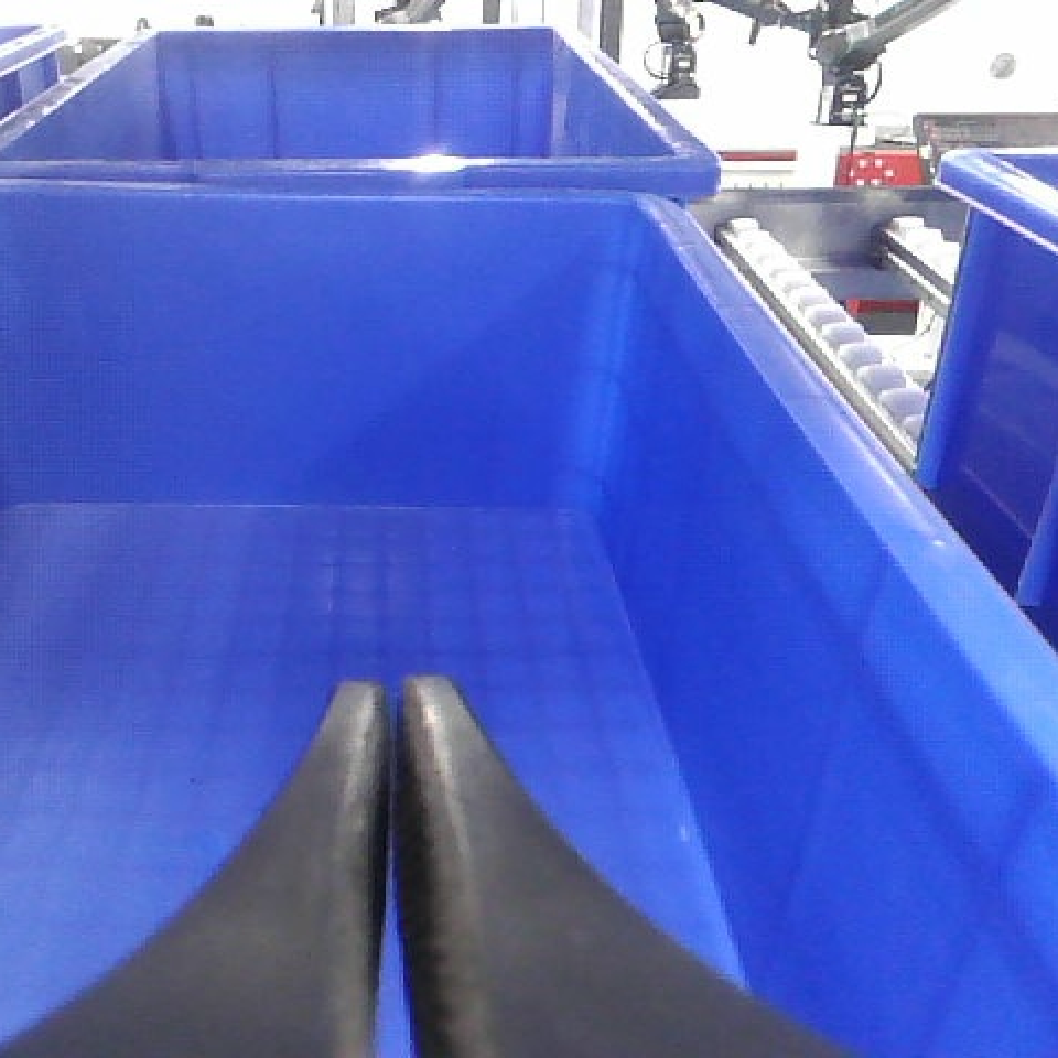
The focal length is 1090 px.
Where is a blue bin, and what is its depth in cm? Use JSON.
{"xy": [296, 109], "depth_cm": 91.0}
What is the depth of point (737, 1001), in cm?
6.3
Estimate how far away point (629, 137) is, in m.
0.600
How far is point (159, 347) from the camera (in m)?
0.498
